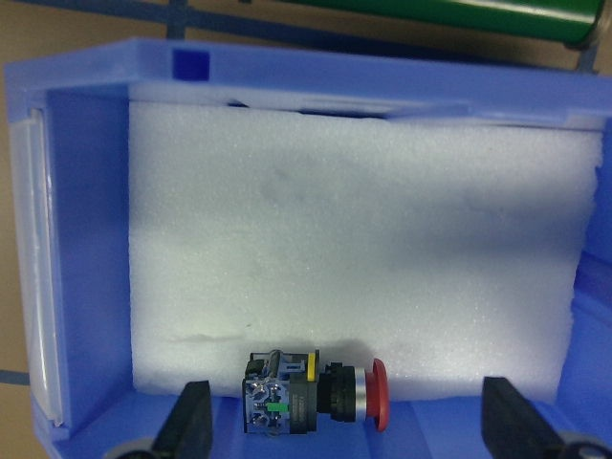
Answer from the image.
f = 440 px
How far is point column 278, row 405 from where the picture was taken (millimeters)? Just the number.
238
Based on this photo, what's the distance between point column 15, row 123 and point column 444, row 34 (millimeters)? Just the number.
227
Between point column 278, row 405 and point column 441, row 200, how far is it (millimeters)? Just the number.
142
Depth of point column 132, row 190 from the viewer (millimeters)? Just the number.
238
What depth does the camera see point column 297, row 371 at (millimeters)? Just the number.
242
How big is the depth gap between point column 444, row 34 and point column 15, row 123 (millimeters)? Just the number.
50
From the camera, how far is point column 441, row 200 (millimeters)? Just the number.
242
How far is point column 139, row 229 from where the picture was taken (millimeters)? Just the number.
243
